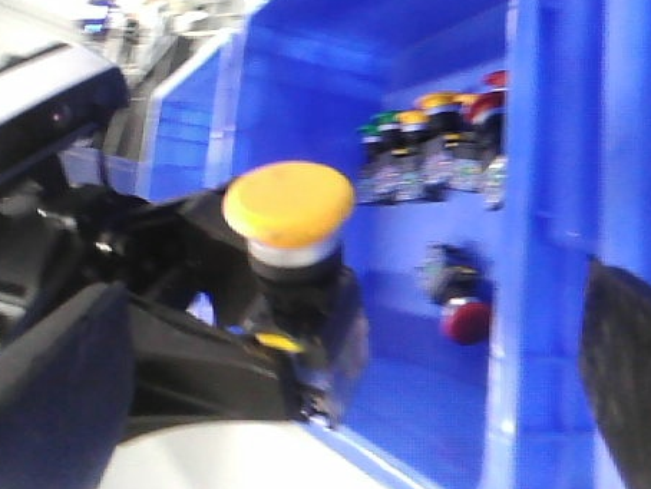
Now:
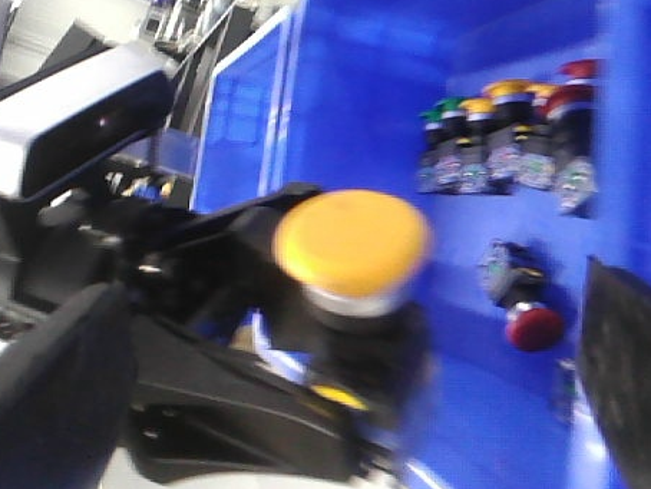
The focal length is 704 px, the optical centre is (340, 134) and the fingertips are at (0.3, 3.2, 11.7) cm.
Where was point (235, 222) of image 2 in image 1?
[183, 207]
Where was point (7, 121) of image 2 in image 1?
out of view
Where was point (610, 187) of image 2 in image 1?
[514, 163]
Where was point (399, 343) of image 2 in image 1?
[329, 291]
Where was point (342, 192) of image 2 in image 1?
[280, 164]
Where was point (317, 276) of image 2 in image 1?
[257, 230]
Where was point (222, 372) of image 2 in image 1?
[172, 330]
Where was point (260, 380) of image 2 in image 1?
[205, 334]
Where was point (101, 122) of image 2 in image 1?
[55, 117]
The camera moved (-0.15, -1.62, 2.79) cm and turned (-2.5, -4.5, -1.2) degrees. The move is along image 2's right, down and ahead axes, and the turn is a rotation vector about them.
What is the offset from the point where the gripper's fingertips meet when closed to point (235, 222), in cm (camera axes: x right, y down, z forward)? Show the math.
Match in image 1: (183, 207)
Lens distortion: small
With the camera's turn undone = (183, 207) rotated by (2.5, 4.5, 1.2) degrees = (239, 173)
Shift in y = 173 - 222 = -49 px
Pixels from centre = 173 - 134 = 39 px
Depth = (focal length * move down - pixels from centre * move ahead) / shift = (704 * (-1.62) - 39 * 2.79) / (-49) = (-1140.48 - 108.81) / (-49) = -1249.29 / (-49) = 25.5 cm
Right of the camera = (x - centre x) * depth / focal length = (235 - 340) * 25.5 / 704 = -3.8 cm
Down from the camera = (y - centre y) * depth / focal length = (222 - 134) * 25.5 / 704 = 3.2 cm
From the fingertips = (right, down, depth) - fingertips = (-3.8, 3.2, 25.5) - (0.3, 3.2, 11.7) = (-4.1, 0.0, 13.8) cm
If I closed now, would that point be between the fingertips? no
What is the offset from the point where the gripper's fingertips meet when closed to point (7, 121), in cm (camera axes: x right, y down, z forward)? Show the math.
Match in image 1: out of view, so can't triangulate
Estimated depth ~ 21.6 cm
Right of the camera = (x - centre x) * depth / focal length = (7 - 340) * 21.6 / 704 = -10.2 cm
Down from the camera = (y - centre y) * depth / focal length = (121 - 134) * 21.6 / 704 = -0.4 cm
From the fingertips = (right, down, depth) - fingertips = (-10.2, -0.4, 21.6) - (0.3, 3.2, 11.7) = (-10.5, -3.6, 9.9) cm
If I closed now, would that point be between the fingertips? no
